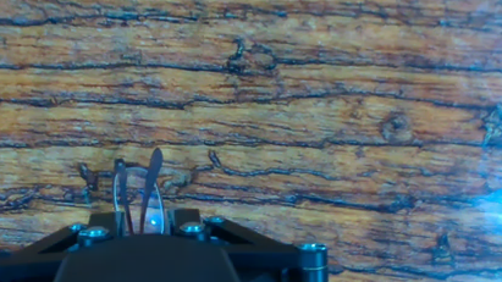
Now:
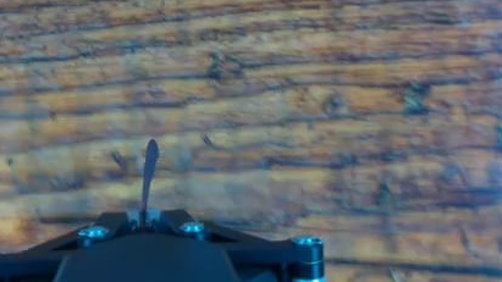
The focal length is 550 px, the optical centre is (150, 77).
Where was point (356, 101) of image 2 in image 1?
[424, 124]
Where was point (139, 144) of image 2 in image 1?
[118, 156]
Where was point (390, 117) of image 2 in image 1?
[465, 150]
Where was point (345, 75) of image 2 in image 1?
[414, 86]
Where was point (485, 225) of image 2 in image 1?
out of view
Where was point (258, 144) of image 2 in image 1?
[285, 172]
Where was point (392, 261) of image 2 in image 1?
out of view
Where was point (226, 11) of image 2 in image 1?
out of view
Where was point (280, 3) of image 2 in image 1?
out of view
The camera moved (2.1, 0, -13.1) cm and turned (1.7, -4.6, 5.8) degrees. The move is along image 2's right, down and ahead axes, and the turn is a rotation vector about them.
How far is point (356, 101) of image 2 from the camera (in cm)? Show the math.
Match in image 1: (424, 124)
Lens distortion: small
With the camera's turn undone = (424, 124) rotated by (-1.7, 4.6, -5.8) degrees = (487, 111)
Disparity in x = 487 - 356 = 131 px
Pixels from centre = 487 - 150 = 337 px
Depth = (focal length · move right - pixels from centre · move ahead) / disparity = (550 · 2.1 - 337 · (-13.1)) / 131 = (1155 - (-4414.7)) / 131 = 5569.7 / 131 = 42.5 cm
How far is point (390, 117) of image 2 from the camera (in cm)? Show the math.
Match in image 1: (465, 150)
Lens distortion: small
With the camera's turn undone = (465, 150) rotated by (-1.7, 4.6, -5.8) degrees = (535, 135)
Disparity in x = 535 - 390 = 145 px
Pixels from centre = 535 - 150 = 385 px
Depth = (focal length · move right - pixels from centre · move ahead) / disparity = (550 · 2.1 - 385 · (-13.1)) / 145 = (1155 - (-5043.5)) / 145 = 6198.5 / 145 = 42.7 cm
